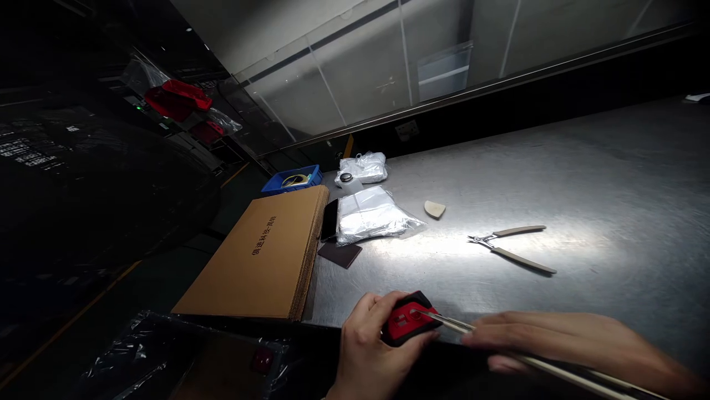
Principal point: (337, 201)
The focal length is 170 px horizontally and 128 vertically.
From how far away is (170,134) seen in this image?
2759mm

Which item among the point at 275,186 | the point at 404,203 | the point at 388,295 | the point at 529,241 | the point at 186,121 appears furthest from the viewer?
the point at 275,186

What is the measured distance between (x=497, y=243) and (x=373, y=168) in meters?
0.416

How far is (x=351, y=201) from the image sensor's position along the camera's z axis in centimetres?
53.7

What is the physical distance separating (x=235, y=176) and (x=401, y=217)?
3.727 meters

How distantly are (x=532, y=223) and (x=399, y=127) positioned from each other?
65.6cm

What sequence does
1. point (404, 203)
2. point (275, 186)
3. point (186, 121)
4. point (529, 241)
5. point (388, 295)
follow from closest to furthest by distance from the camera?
point (388, 295)
point (529, 241)
point (404, 203)
point (186, 121)
point (275, 186)

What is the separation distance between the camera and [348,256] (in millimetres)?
426

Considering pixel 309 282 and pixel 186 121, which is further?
pixel 186 121

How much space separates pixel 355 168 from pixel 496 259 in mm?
496

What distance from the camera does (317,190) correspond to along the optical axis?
621 mm

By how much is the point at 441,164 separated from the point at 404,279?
48.4cm

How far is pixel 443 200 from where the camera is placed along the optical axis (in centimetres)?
46.0

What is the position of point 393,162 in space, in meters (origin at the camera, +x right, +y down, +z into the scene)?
(0.214, -0.202, 0.674)

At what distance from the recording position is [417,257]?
1.207 feet

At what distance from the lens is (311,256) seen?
0.447 metres

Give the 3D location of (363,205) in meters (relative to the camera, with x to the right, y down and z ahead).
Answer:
(0.073, 0.015, 0.503)

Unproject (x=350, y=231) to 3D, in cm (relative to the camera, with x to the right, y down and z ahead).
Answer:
(3.4, 10.0, 45.2)

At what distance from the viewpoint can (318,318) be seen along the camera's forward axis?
346 mm

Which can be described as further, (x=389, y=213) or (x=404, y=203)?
(x=404, y=203)

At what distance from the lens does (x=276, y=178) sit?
0.849 metres

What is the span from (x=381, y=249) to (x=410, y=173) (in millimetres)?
361
